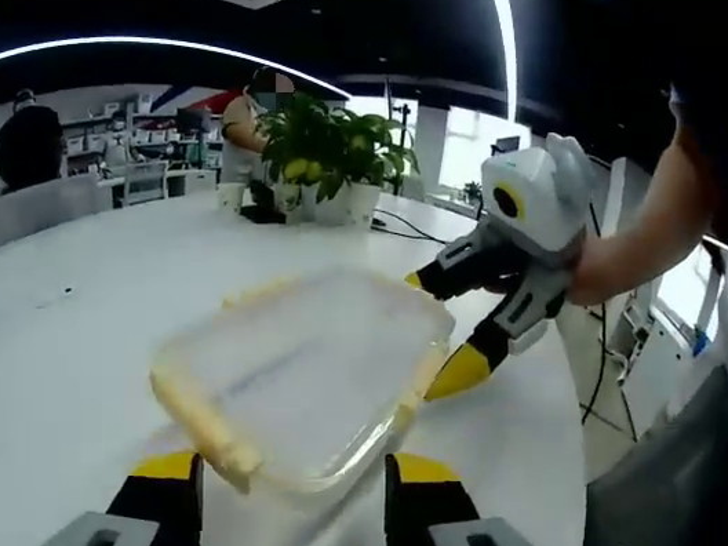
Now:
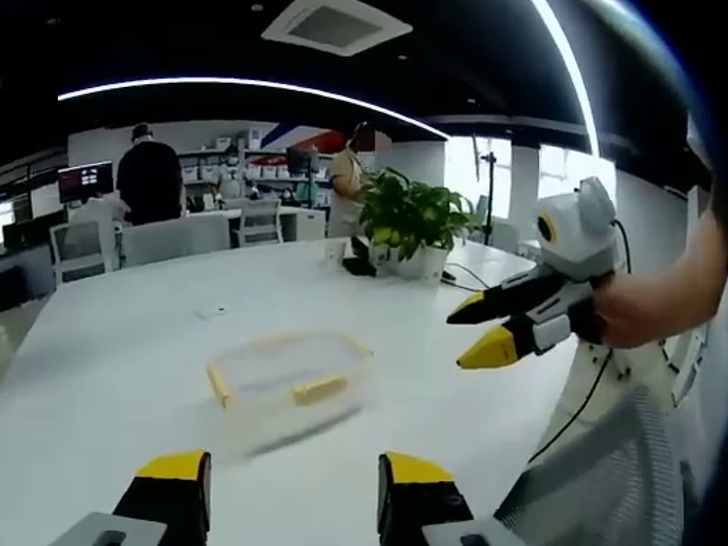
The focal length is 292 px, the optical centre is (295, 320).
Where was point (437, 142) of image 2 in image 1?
[338, 101]
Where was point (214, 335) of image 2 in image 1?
[49, 339]
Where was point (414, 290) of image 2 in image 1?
[338, 238]
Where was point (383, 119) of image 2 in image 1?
[283, 78]
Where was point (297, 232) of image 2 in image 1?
[185, 192]
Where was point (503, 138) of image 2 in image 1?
[411, 98]
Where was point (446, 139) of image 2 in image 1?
[347, 99]
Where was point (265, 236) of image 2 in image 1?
[151, 199]
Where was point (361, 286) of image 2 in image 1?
[270, 236]
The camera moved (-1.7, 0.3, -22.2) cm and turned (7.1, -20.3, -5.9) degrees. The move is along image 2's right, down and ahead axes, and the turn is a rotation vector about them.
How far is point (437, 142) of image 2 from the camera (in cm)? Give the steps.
Match in image 1: (338, 101)
Lens distortion: too large to triangulate
Depth ≈ 516.7 cm
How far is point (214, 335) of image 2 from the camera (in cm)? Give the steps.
Match in image 1: (49, 339)
Lens distortion: too large to triangulate
Depth ≈ 51.3 cm
